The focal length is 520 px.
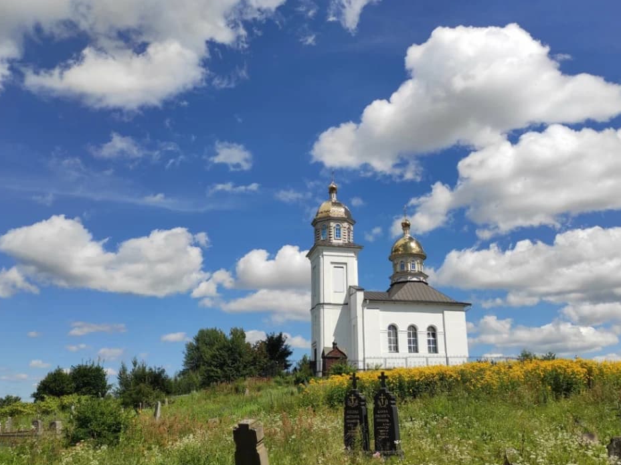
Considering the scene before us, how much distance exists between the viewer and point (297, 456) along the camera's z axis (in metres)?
9.10

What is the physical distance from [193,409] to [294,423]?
10.9m

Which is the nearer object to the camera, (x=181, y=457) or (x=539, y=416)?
(x=181, y=457)

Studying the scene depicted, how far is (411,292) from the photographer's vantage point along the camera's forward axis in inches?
1560

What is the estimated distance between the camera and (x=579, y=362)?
50.3ft

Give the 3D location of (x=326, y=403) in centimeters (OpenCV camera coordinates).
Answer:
(56, 576, 1742)

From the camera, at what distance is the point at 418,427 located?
37.9 ft

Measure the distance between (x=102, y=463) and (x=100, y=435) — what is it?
128 inches

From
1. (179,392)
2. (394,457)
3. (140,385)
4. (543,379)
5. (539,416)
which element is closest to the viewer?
(394,457)

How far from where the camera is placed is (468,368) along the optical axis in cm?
1645

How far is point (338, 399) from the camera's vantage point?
17.3 m

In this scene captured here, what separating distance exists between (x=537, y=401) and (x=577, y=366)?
2171 mm

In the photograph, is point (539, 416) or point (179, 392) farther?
point (179, 392)

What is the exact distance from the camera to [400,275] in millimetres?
42331

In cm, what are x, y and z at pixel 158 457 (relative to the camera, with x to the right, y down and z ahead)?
(-285, 426, 994)

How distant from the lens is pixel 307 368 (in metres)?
31.6

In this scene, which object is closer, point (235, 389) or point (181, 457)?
point (181, 457)

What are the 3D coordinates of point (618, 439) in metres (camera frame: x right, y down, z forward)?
(3.33, 2.24, 5.43)

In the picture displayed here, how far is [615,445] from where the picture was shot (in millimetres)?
5368

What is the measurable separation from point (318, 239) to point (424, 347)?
11.7 meters

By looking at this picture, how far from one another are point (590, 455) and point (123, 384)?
3021 centimetres

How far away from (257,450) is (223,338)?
1386 inches

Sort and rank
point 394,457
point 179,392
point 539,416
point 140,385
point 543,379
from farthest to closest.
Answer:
point 179,392 → point 140,385 → point 543,379 → point 539,416 → point 394,457
